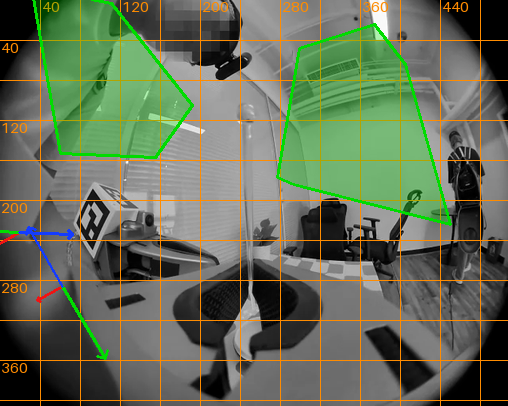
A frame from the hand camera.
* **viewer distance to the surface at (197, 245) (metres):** 0.496
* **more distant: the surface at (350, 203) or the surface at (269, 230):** surface at (350, 203)
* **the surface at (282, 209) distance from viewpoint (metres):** 1.107
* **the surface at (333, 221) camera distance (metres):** 1.166
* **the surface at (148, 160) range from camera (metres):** 0.359
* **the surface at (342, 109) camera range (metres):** 1.598
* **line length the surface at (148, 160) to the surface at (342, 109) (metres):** 2.874
